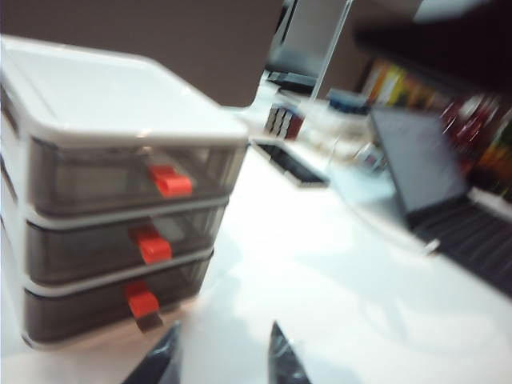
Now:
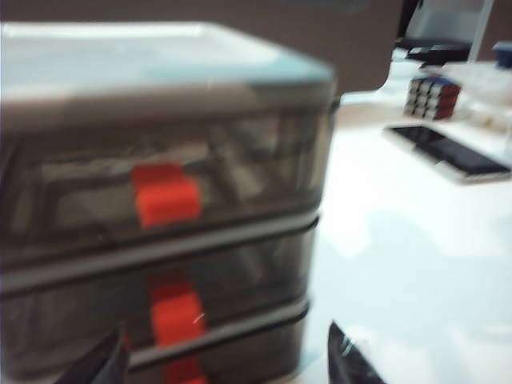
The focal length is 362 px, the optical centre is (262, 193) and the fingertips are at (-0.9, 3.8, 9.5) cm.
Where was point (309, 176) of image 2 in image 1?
[226, 178]
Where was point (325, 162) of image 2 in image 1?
[236, 173]
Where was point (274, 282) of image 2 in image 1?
[195, 236]
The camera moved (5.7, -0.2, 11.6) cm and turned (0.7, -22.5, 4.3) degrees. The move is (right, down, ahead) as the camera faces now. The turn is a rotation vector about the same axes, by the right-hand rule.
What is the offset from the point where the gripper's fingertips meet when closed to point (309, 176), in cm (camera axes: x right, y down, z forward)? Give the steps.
In image 1: (226, 178)
Lens distortion: small
With the camera's turn undone = (226, 178) rotated by (-0.7, 22.5, -4.3) degrees = (370, 179)
Shift in x = 370 - 309 = 61 px
Pixels from centre = 370 - 262 = 108 px
Depth = (focal length · move right - pixels from centre · move ahead) / shift = (362 · 5.7 - 108 · 11.6) / 61 = (2063.4 - 1252.8) / 61 = 810.6 / 61 = 13.3 cm
Right of the camera = (x - centre x) · depth / focal length = (309 - 262) · 13.3 / 362 = 1.7 cm
Down from the camera = (y - centre y) · depth / focal length = (176 - 193) · 13.3 / 362 = -0.6 cm
Offset = (right, down, depth) - fingertips = (1.7, -0.6, 13.3) - (-0.9, 3.8, 9.5) = (2.6, -4.4, 3.8) cm
Would the fingertips close on that exact spot? no
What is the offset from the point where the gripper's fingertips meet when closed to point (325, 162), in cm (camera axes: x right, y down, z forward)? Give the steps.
In image 1: (236, 173)
Lens distortion: small
With the camera's turn undone = (236, 173) rotated by (-0.7, 22.5, -4.3) degrees = (381, 173)
Shift in x = 381 - 325 = 56 px
Pixels from centre = 381 - 262 = 119 px
Depth = (focal length · move right - pixels from centre · move ahead) / shift = (362 · 5.7 - 119 · 11.6) / 56 = (2063.4 - 1380.4) / 56 = 683 / 56 = 12.2 cm
Right of the camera = (x - centre x) · depth / focal length = (325 - 262) · 12.2 / 362 = 2.1 cm
Down from the camera = (y - centre y) · depth / focal length = (162 - 193) · 12.2 / 362 = -1.0 cm
Offset = (right, down, depth) - fingertips = (2.1, -1.0, 12.2) - (-0.9, 3.8, 9.5) = (3.0, -4.8, 2.7) cm
Would the fingertips close on that exact spot? no
